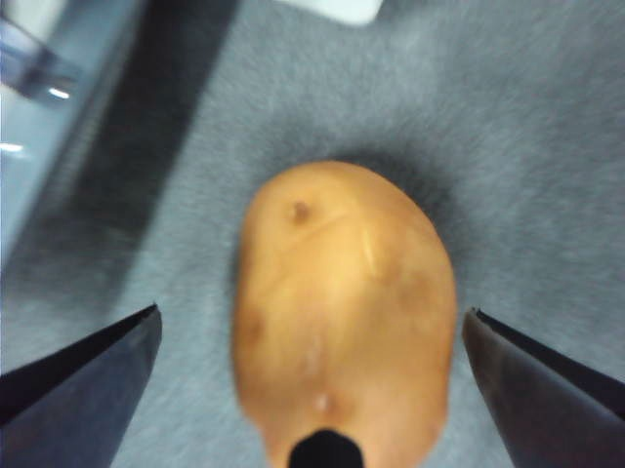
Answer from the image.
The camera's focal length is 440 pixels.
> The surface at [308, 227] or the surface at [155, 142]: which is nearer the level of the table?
the surface at [155, 142]
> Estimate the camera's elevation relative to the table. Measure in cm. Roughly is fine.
about 16 cm
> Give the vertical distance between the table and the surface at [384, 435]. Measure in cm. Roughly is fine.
about 5 cm
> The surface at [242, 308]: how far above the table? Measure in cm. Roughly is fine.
about 4 cm
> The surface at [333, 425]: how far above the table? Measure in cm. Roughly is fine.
about 6 cm
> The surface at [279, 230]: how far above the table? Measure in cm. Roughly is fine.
about 4 cm
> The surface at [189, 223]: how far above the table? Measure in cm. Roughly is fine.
about 0 cm
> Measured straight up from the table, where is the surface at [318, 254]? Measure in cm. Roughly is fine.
about 5 cm
